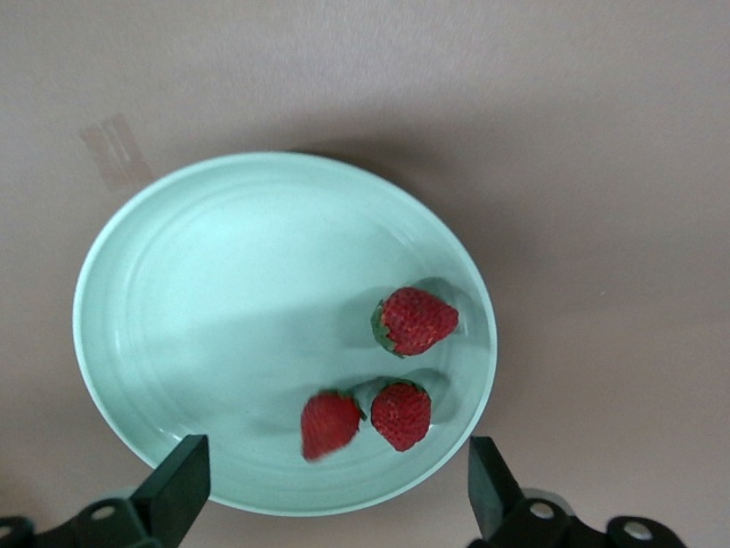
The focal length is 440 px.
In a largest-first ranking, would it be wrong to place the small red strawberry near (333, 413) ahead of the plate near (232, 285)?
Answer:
yes
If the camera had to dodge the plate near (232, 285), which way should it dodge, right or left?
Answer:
right
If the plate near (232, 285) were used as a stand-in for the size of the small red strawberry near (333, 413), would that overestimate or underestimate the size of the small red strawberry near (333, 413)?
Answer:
overestimate
